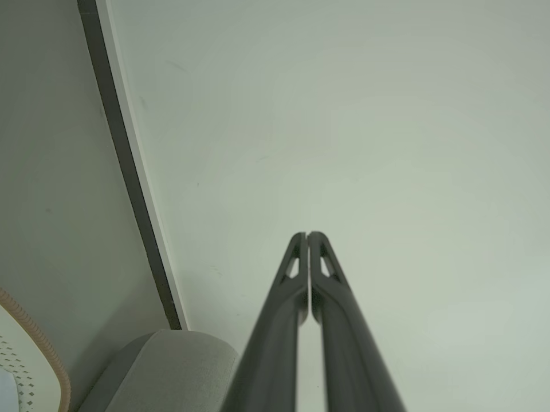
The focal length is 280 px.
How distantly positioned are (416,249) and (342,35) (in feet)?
1.900

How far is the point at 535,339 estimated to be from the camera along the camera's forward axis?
83.6cm

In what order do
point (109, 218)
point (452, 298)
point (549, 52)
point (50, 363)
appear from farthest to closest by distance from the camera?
point (452, 298), point (109, 218), point (549, 52), point (50, 363)

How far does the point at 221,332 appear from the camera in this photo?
999 millimetres

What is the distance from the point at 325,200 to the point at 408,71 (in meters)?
0.350

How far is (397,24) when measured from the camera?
0.545 meters

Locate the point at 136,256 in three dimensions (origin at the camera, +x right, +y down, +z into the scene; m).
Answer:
(-0.396, 0.145, 0.829)

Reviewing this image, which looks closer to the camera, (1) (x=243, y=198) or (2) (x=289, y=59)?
(2) (x=289, y=59)

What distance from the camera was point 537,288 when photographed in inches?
29.34

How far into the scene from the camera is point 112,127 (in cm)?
71.3

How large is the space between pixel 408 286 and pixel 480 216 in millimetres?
292

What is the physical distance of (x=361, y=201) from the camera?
2.360 feet

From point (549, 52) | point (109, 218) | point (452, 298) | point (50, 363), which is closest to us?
point (50, 363)

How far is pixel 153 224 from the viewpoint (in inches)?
31.89

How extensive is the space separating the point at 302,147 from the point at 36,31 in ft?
1.795

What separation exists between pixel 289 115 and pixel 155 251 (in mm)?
564

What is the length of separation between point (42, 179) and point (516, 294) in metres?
1.248

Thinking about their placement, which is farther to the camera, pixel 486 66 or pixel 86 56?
pixel 86 56

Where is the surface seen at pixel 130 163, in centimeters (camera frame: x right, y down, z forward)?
(-36.6, -10.7, 74.7)

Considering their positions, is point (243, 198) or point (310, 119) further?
point (243, 198)

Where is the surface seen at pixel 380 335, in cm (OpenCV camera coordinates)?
(36.4, 45.0, 91.1)

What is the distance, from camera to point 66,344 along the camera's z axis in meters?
0.591

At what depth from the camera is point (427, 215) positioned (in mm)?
710
